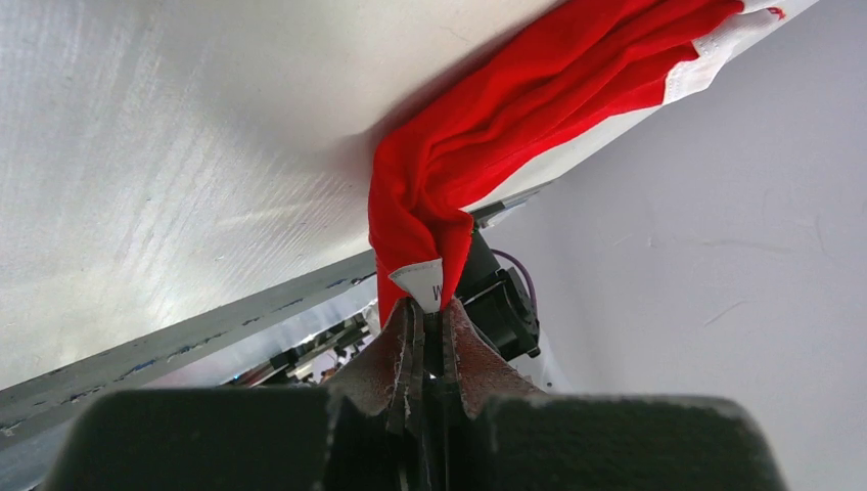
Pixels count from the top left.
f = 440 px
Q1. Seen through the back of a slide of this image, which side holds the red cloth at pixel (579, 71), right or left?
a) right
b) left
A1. b) left

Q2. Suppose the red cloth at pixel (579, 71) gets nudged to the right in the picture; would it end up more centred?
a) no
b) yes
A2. a) no

